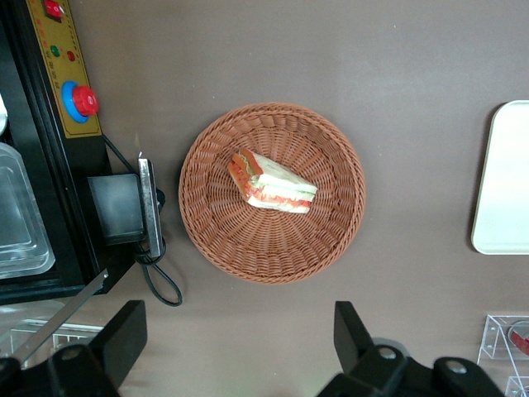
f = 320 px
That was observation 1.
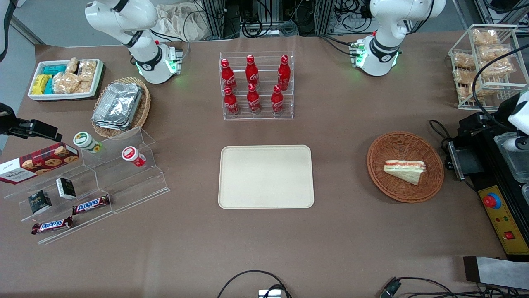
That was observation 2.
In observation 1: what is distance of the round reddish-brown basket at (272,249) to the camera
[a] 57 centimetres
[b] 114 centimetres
[a] 57 centimetres
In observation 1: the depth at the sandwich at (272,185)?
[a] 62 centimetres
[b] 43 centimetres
[b] 43 centimetres
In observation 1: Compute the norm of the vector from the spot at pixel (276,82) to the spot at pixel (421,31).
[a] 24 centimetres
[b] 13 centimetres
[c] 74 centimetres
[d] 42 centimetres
[a] 24 centimetres
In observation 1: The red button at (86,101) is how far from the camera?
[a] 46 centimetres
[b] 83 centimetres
[a] 46 centimetres
